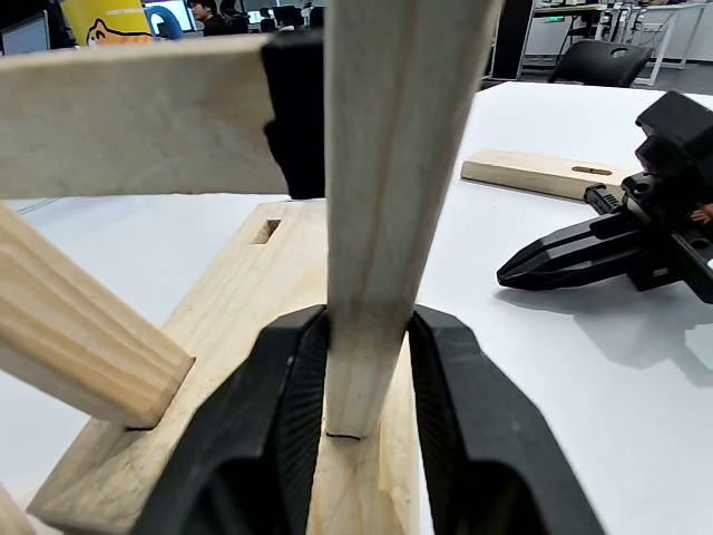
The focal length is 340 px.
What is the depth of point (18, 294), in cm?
8.6
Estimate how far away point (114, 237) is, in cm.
32.5
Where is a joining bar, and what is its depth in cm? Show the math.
Location: (133, 117)
Endpoints: (139, 46), (143, 193)
Apparent size = √((143 − 139)² + (193 − 46)²) = 147 px
Physical size ≈ 2.8 cm
Depth = focal length × physical size / apparent size = 340 × 2.8 / 147 = 6.5 cm
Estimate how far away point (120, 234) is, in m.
0.331
